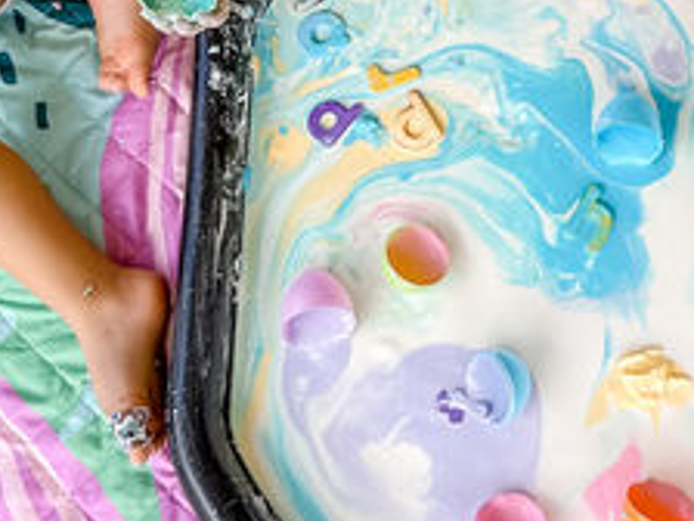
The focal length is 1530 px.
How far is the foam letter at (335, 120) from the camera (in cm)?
103.1
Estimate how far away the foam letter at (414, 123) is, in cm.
102.2
